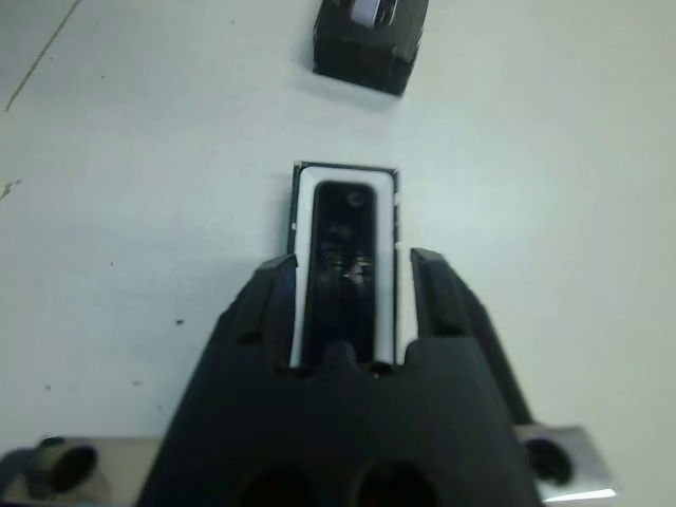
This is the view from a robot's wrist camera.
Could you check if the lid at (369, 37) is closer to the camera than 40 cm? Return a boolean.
true
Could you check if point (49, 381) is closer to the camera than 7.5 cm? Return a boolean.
false
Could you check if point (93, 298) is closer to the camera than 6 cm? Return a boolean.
false
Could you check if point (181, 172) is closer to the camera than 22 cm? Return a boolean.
true
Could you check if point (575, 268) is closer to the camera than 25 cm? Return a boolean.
true
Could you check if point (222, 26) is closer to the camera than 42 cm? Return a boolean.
true
